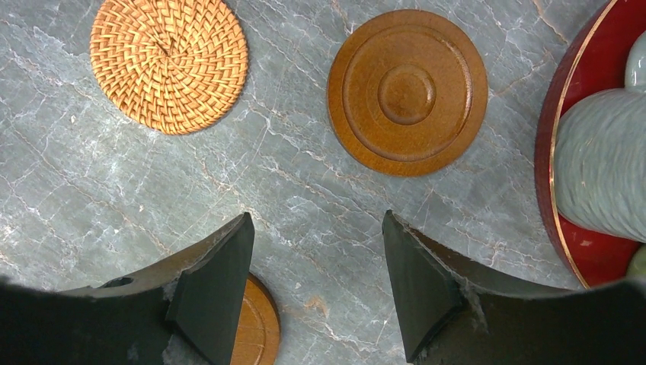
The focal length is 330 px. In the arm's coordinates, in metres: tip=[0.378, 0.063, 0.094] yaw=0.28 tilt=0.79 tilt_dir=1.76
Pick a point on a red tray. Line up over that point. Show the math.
Red tray: at (595, 254)
Where the gripper would land: (308, 194)
Gap right in the image ≈ 0.219 m
Gap up in the image ≈ -0.048 m
Image right, in the arm's axes = (cos(yaw), sin(yaw)) = (cos(0.28), sin(0.28)) = (0.961, 0.276)
Image up, in the arm's axes = (-sin(yaw), cos(yaw)) = (-0.276, 0.961)
Move = gap right × image right + gap up × image up = 0.219 × (0.961, 0.276) + (-0.048) × (-0.276, 0.961) = (0.224, 0.014) m
Goal = tip + move = (0.378, 0.063) + (0.224, 0.014) = (0.602, 0.077) m
Distance to move = √(0.224² + 0.014²) = 0.224 m
Lined up to begin with (within 0.02 m)? 0.224 ≥ 0.02, so no
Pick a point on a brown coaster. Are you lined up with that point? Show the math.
Brown coaster: at (409, 89)
Where the gripper would land: (308, 194)
Gap right in the image ≈ 0.068 m
Gap up in the image ≈ 0.073 m
Image right, in the arm's axes = (cos(yaw), sin(yaw)) = (cos(0.28), sin(0.28)) = (0.961, 0.276)
Image up, in the arm's axes = (-sin(yaw), cos(yaw)) = (-0.276, 0.961)
Move = gap right × image right + gap up × image up = 0.068 × (0.961, 0.276) + 0.073 × (-0.276, 0.961) = (0.045, 0.089) m
Goal = tip + move = (0.378, 0.063) + (0.045, 0.089) = (0.423, 0.152) m
Distance to move = √(0.045² + 0.089²) = 0.100 m
Lined up (within 0.02 m)? 0.100 ≥ 0.02, so no
